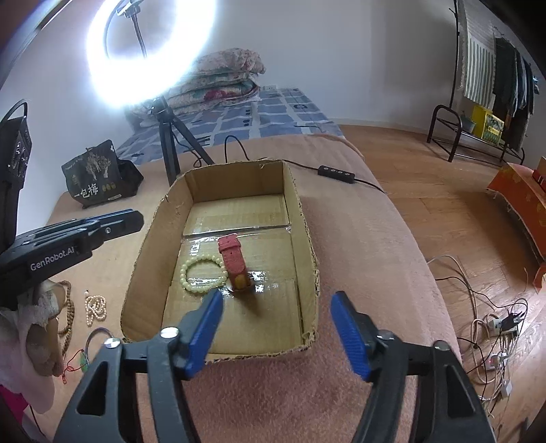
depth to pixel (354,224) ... 0.29 metres.
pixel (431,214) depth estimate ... 0.74 metres.
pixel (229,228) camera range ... 0.29 metres.
